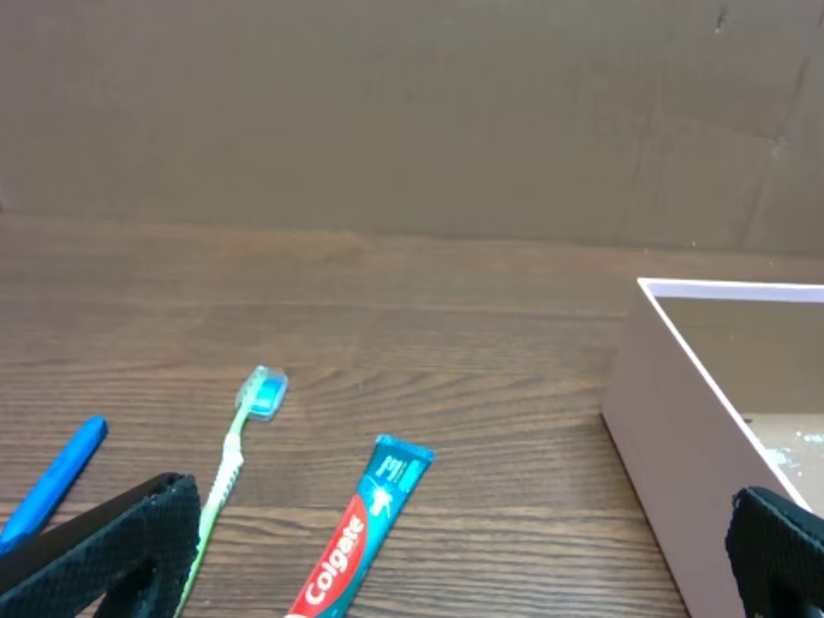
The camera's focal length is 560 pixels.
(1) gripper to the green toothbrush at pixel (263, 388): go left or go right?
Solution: Should be left.
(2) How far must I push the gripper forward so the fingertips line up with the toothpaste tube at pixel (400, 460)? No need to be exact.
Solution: About 17 cm, forward only.
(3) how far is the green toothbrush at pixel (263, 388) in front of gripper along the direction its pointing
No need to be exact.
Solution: It's 23 cm.
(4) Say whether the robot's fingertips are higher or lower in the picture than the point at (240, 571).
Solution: In the picture, the robot's fingertips appear higher than the point at (240, 571).
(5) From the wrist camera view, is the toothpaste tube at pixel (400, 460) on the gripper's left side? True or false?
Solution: True.
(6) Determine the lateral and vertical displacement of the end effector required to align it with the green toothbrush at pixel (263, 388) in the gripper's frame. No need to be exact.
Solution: Move the gripper 13 cm to the left and 13 cm down.
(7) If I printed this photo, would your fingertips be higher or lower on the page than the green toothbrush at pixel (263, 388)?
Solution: In the photo, the fingertips appear lower than the green toothbrush at pixel (263, 388).
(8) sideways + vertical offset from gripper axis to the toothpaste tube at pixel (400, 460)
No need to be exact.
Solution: To line the gripper up with the toothpaste tube at pixel (400, 460) in its own frame, it should move 3 cm to the left and 14 cm down.
